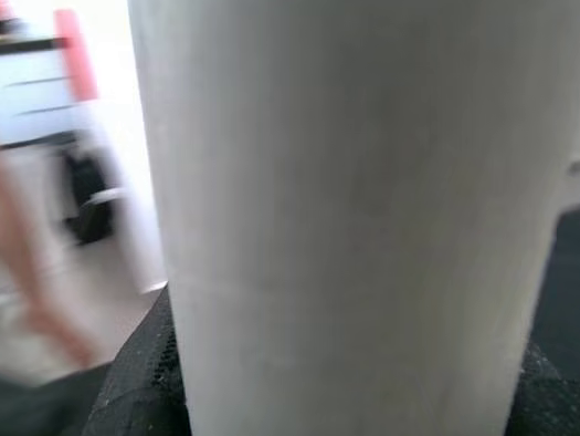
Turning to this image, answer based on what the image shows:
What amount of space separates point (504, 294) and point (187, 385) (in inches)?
1.70

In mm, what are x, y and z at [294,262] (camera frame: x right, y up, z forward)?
(0, -5, 52)

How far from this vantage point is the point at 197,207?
0.180 ft

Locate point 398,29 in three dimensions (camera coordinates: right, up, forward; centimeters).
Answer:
(1.0, 1.8, 4.2)

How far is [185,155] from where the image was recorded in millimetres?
53

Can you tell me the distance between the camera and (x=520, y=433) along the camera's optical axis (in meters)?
0.06

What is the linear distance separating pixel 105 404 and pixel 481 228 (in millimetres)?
54

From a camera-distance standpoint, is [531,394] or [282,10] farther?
[531,394]

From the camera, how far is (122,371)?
6.5cm

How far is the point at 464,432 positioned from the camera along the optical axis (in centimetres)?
6.0

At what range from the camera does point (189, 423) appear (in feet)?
0.20

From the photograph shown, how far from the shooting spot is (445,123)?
46 mm

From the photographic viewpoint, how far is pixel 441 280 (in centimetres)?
5.3

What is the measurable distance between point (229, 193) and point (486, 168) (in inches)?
1.12

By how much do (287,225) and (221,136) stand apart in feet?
0.04

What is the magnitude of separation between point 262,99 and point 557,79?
0.03 metres

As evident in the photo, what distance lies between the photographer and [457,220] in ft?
0.17

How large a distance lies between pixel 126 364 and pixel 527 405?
57 mm

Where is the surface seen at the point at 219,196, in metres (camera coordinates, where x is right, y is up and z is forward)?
(-0.008, 0.003, 0.052)
